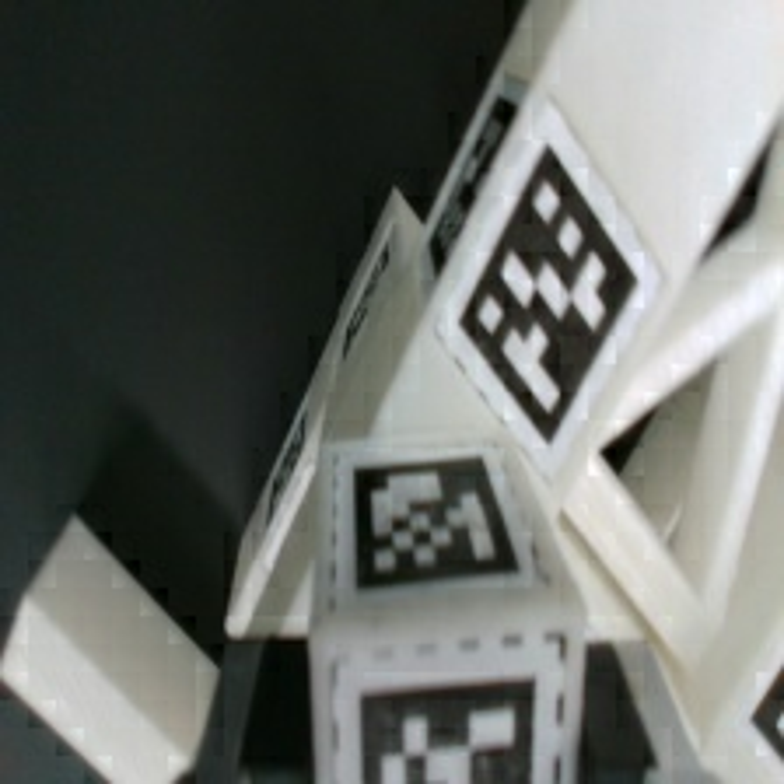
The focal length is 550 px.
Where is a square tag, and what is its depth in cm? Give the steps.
Location: (551, 278)
Edges: (459, 245), (631, 331)
Apparent span = sqrt((631 - 459)^2 + (331 - 245)^2) = 192 px
Physical span: about 3.6 cm
Distance from the camera = focal length * physical span / apparent span = 550 * 3.6 / 192 = 10.3 cm
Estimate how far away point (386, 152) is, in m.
0.177
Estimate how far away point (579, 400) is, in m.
0.113
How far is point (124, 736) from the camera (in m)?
0.181
